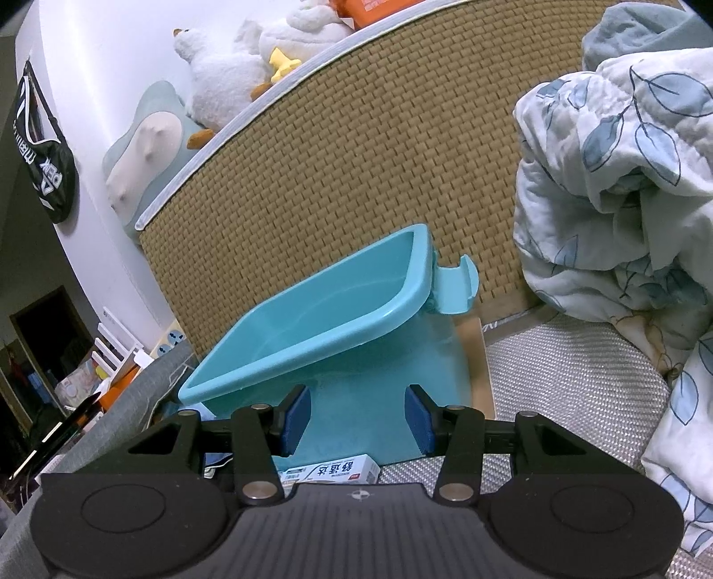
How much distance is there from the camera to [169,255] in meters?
0.546

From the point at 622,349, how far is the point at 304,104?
47.2 centimetres

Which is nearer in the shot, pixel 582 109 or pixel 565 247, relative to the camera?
pixel 582 109

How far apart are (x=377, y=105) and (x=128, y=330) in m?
0.723

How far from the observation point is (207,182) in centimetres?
47.2

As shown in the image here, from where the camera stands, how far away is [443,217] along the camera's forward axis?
1.318 feet

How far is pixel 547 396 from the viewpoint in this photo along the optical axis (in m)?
0.248

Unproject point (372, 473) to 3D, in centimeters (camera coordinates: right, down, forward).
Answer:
(1.4, 13.7, 26.8)

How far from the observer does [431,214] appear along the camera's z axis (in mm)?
406

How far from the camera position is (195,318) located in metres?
0.586

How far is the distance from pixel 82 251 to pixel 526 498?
0.992m

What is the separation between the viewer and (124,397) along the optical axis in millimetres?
456

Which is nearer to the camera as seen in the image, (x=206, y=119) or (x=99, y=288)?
(x=206, y=119)

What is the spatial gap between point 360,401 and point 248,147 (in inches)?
15.99

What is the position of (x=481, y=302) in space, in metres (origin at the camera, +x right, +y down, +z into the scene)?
(0.159, -0.019, 0.404)

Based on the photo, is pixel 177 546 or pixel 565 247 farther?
pixel 565 247

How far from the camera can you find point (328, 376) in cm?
23.0

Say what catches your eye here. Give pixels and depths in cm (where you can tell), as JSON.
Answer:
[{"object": "tub", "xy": [321, 325]}, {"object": "floral quilt", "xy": [624, 178], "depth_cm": 13.5}, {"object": "woven headboard", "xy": [357, 156], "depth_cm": 40.5}, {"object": "toothpaste box", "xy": [332, 472], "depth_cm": 27.6}]
